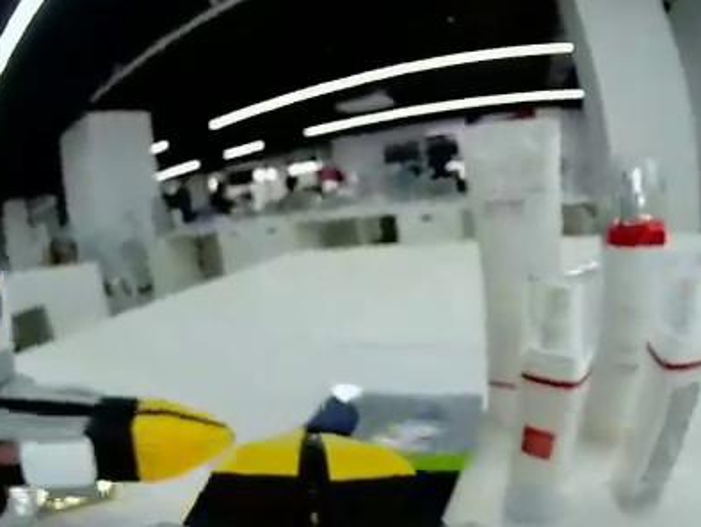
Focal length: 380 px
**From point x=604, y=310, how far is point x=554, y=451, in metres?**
~0.086 metres

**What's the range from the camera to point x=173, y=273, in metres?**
~3.526 metres

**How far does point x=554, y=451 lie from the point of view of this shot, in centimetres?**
~12.8 centimetres

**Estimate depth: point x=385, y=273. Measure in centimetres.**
~79.1 centimetres

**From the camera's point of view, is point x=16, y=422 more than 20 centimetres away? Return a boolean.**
False

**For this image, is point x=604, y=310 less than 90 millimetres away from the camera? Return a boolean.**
False

